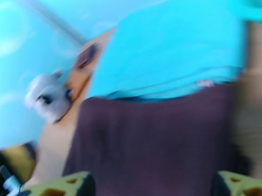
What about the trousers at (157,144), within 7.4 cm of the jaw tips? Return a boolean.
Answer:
false
